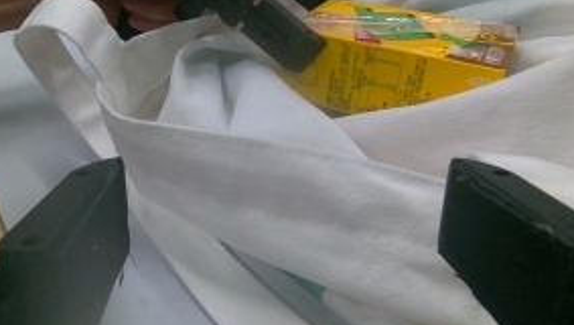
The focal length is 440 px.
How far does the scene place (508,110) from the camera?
0.570 feet

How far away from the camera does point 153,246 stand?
20.8 centimetres

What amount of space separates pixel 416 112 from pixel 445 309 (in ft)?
0.250

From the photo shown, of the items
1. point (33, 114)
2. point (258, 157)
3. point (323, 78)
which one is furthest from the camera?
point (33, 114)

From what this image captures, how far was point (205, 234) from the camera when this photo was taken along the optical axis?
209 millimetres

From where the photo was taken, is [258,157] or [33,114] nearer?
[258,157]

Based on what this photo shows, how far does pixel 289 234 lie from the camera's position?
16.1 cm

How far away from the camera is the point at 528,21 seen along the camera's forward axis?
24.6 cm

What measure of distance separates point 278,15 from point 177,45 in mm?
60

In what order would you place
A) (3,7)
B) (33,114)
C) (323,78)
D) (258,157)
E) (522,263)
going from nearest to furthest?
(522,263) < (258,157) < (323,78) < (3,7) < (33,114)

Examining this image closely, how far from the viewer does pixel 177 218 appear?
0.716ft

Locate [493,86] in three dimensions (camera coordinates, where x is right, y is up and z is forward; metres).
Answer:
(0.079, 0.029, 0.177)

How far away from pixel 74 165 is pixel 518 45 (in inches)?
10.37

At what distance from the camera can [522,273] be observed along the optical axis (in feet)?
0.259

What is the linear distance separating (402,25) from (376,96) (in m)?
0.039

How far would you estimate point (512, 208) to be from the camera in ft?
0.267

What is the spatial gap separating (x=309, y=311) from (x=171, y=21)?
18.1cm

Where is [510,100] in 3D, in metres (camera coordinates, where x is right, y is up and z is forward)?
(0.083, 0.023, 0.174)

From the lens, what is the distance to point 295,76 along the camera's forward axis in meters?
0.236

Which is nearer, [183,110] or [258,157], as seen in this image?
[258,157]

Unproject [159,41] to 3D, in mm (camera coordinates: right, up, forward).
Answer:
(-67, 64, 226)

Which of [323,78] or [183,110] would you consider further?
[323,78]

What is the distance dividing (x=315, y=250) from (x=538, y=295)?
0.290 feet
